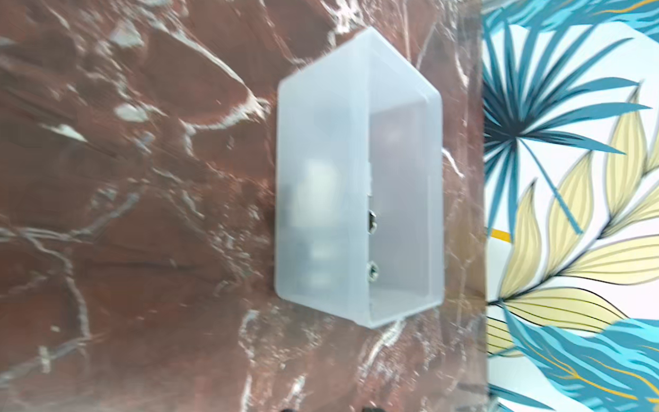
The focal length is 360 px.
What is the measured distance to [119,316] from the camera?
0.488ft

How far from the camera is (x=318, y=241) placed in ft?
0.645

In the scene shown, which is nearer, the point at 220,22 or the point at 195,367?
the point at 195,367

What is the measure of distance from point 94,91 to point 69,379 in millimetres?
107

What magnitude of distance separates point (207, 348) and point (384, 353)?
19.7cm

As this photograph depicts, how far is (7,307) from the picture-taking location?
0.121m

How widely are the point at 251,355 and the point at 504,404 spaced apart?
0.652m

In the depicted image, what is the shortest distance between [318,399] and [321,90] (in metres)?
0.195

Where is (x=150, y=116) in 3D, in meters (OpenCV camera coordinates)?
(-0.082, -0.038, 0.165)

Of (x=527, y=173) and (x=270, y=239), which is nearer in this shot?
(x=270, y=239)

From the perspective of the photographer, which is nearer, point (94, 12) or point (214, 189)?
point (94, 12)

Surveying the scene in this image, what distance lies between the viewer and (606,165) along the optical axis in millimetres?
600

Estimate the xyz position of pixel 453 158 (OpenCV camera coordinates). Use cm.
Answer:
(17.7, -6.2, 51.6)

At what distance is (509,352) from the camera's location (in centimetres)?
66.4

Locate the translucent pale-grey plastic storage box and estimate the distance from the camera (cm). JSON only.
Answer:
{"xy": [356, 196], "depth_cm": 18.1}

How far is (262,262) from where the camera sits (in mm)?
215

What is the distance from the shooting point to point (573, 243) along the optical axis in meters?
0.620

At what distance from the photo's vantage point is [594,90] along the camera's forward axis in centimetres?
62.2
